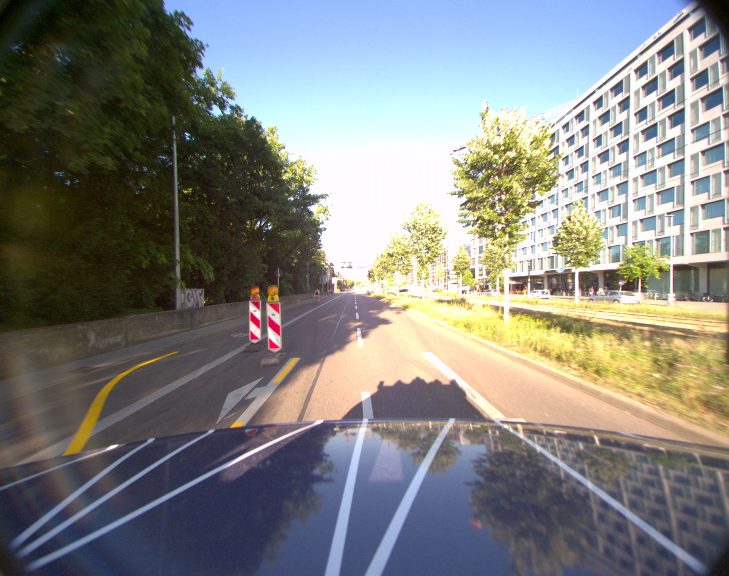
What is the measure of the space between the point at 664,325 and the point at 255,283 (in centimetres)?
2002

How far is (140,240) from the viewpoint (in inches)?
383

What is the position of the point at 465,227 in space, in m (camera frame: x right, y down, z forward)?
(3.17, -2.03, 8.19)

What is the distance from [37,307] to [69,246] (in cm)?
174

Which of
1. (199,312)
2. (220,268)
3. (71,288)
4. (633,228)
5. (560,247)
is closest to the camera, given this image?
(71,288)

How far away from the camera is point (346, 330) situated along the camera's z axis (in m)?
9.99

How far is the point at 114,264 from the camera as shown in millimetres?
7665

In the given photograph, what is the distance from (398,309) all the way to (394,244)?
11.6m

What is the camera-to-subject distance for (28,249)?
5.56 metres

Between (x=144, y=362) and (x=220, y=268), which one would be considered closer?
(x=144, y=362)

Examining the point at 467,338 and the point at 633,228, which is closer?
the point at 467,338

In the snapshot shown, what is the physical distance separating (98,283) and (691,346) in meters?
15.4

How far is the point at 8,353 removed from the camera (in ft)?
14.3

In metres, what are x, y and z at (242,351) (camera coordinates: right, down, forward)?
(-3.39, 1.67, 7.04)

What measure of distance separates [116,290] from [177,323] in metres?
1.86

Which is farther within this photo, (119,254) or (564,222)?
(564,222)

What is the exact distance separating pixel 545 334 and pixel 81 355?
11.1 metres

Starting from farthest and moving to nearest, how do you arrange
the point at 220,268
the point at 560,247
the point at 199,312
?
the point at 560,247 → the point at 220,268 → the point at 199,312

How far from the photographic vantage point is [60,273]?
6135 mm

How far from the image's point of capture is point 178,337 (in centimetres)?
849

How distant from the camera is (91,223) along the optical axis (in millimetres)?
7069

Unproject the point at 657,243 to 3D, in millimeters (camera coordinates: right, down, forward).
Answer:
(35443, -5745, 31113)

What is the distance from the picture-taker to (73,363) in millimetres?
5334
